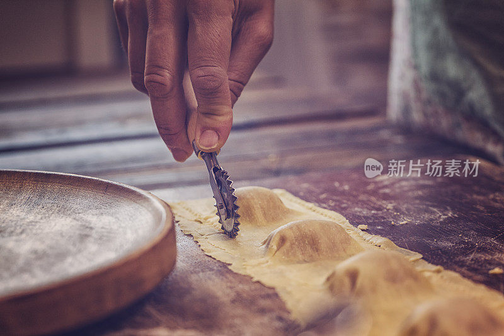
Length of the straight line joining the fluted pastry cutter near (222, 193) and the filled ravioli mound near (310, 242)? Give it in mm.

Roughly 52 millimeters in a straight line.

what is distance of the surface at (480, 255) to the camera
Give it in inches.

That's 13.5 inches.

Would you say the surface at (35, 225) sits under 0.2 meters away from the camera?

no

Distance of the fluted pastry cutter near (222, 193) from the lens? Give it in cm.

I'd say 35.7 centimeters.

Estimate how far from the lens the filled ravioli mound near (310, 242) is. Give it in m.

It's roughly 0.338 meters from the lens.

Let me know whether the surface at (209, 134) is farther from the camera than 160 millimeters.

yes

